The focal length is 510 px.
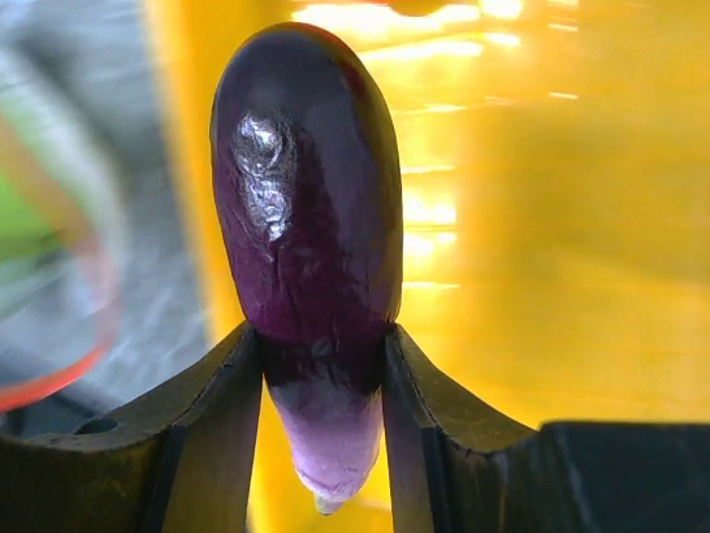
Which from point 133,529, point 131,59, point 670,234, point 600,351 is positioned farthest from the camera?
point 131,59

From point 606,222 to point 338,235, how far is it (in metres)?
0.150

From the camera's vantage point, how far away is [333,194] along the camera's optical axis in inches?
4.20

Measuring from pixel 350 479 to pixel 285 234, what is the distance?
94 millimetres

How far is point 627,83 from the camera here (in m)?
0.197

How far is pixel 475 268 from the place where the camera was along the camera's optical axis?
0.243 m

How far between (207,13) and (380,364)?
0.163 meters

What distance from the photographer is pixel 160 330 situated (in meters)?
0.346

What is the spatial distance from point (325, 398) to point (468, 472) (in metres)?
0.095

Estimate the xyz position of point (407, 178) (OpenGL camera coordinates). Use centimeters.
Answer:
(2.5, 4.1, -24.3)

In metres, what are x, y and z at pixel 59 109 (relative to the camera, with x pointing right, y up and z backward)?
(-0.191, 0.101, -0.322)

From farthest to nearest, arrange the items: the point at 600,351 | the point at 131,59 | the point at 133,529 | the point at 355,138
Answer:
the point at 131,59, the point at 600,351, the point at 355,138, the point at 133,529

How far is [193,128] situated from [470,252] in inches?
5.32

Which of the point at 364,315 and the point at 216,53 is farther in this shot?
the point at 216,53

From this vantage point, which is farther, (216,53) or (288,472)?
(288,472)

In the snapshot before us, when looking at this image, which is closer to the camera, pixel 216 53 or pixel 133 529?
pixel 133 529

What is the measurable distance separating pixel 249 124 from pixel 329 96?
0.017 metres

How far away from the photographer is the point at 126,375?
14.75 inches

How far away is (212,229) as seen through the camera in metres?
0.222

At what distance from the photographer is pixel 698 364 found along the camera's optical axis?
21.7 centimetres

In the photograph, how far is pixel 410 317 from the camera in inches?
10.41

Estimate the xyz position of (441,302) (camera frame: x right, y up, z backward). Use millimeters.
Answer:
(43, -18, -255)

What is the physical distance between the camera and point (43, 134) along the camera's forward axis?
0.334 m
